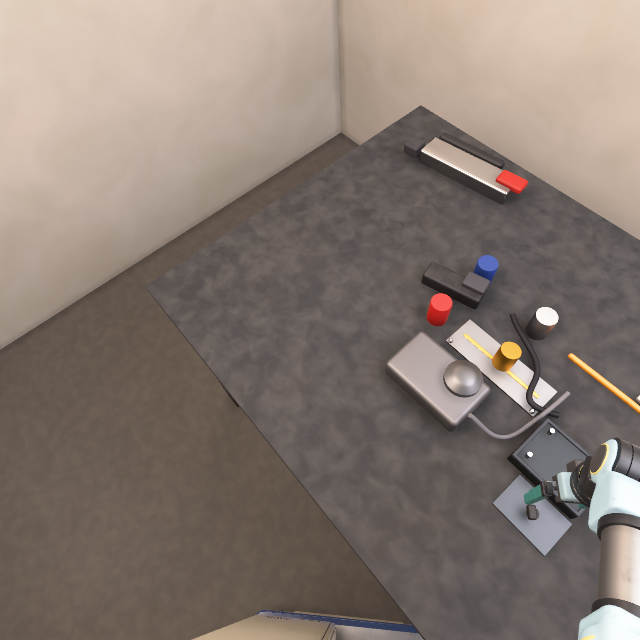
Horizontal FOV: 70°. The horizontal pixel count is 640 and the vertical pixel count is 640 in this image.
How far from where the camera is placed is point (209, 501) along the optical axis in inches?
71.02

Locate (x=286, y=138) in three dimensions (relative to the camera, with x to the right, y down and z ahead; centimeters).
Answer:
(-18.5, -100.1, 253.1)

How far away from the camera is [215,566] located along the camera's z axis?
66.58 inches

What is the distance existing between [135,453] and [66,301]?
0.888 m

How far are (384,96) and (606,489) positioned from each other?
2197 millimetres

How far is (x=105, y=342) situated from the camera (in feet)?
7.180

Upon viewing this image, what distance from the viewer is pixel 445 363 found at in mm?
1047

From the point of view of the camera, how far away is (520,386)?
1065 mm

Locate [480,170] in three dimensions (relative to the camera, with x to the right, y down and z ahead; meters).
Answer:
(0.470, -0.438, 1.345)

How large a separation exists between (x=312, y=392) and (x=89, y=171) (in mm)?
1477

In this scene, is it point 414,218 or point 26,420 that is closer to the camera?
point 414,218

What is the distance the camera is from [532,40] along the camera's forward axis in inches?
61.33

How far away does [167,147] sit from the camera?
6.825 feet

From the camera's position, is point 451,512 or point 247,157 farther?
point 247,157

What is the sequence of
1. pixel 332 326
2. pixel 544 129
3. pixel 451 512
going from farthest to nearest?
pixel 544 129
pixel 332 326
pixel 451 512

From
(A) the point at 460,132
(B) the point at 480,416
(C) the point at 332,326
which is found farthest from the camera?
(A) the point at 460,132

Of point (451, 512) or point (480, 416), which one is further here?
point (480, 416)

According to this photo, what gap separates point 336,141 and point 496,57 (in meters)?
1.205

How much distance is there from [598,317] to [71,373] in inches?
82.67

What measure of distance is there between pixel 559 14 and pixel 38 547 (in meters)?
2.615

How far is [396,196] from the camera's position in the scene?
1.384 metres

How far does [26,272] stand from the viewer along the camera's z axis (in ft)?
6.654

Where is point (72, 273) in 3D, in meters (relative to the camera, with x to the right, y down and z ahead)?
(-1.182, -0.222, 2.191)
